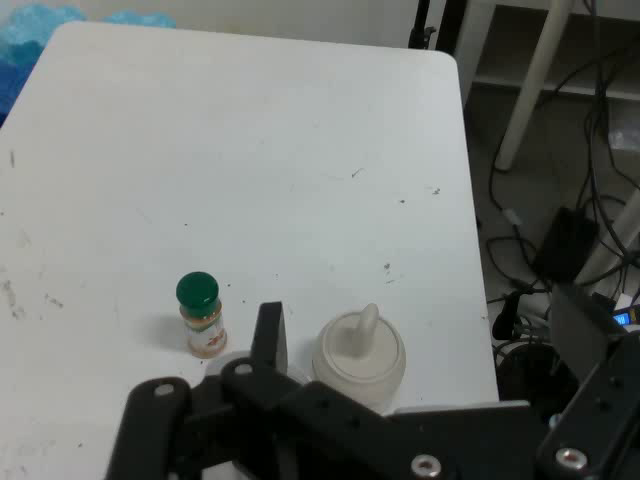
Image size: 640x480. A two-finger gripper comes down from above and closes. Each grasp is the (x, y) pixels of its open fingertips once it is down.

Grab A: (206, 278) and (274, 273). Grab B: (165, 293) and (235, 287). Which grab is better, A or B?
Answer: B

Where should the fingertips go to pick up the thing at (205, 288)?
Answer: [[168, 313], [232, 299]]

